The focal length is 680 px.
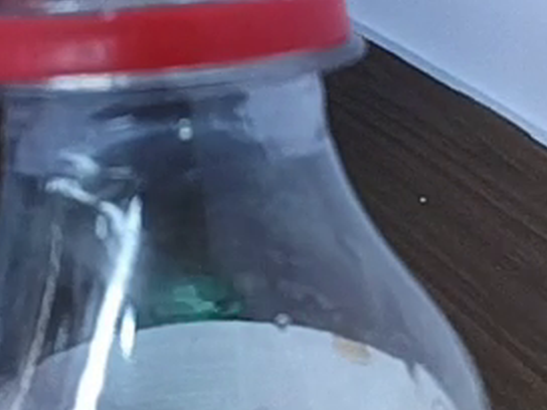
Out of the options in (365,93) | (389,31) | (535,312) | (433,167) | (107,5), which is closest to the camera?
(107,5)

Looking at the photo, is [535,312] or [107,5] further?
[535,312]

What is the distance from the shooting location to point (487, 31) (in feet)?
1.931

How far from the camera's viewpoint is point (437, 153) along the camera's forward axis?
55.9 cm

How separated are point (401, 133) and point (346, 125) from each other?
4.7cm

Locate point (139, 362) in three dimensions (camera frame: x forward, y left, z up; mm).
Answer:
(58, 11, -14)

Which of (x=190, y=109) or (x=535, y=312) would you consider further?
(x=535, y=312)

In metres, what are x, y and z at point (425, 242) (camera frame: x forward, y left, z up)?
(0.495, -0.111, -0.028)

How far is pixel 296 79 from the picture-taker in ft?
0.201

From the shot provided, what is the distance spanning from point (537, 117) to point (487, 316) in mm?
230

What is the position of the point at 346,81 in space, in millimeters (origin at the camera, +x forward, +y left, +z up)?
(620, -68, 113)

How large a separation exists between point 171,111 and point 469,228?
474 millimetres

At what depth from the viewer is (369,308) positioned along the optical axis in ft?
0.218

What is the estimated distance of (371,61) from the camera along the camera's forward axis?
2.109 ft

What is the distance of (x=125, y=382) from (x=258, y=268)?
16mm

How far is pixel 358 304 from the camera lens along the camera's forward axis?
66mm

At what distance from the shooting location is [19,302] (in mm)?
61

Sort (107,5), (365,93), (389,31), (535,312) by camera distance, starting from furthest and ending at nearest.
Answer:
(389,31), (365,93), (535,312), (107,5)

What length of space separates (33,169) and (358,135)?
1.709 feet

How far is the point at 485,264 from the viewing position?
48.1cm

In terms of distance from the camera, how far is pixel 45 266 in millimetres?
61

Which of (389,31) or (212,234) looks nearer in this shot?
(212,234)

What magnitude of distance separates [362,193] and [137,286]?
474 mm
